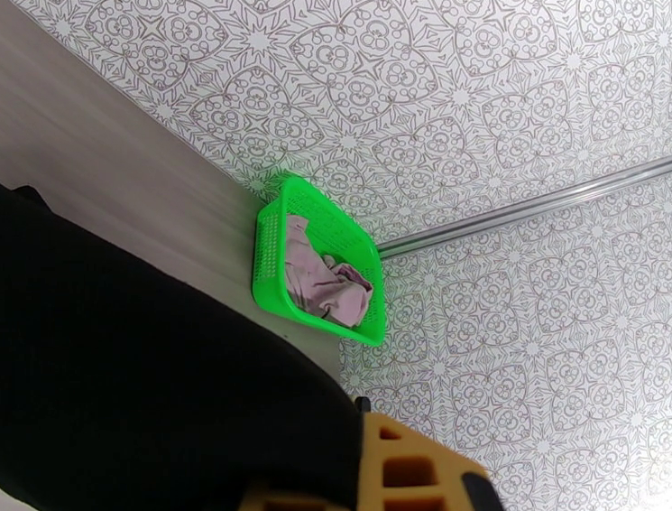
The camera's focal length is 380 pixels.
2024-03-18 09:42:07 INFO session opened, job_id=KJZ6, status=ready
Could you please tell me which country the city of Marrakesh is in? Morocco
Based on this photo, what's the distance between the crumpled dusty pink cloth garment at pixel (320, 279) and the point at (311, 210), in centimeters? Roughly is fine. around 16cm
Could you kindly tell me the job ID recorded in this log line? The job ID recorded is KJZ6.
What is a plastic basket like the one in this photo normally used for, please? Holding or carrying items
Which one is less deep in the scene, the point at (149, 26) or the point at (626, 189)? the point at (149, 26)
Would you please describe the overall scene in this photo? A bright green basket holding a crumpled pinkish cloth sits near a wall or panel covered in an ornate grey and white pattern. A shiny pole runs from near the basket towards the right edge. A large black shape and a yellow-orange gripper part fill much of the lower left and bottom of the view.
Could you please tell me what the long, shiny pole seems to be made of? It seems to be made of polished metal.
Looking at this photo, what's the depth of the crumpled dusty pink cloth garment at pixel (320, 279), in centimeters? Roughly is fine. around 82cm
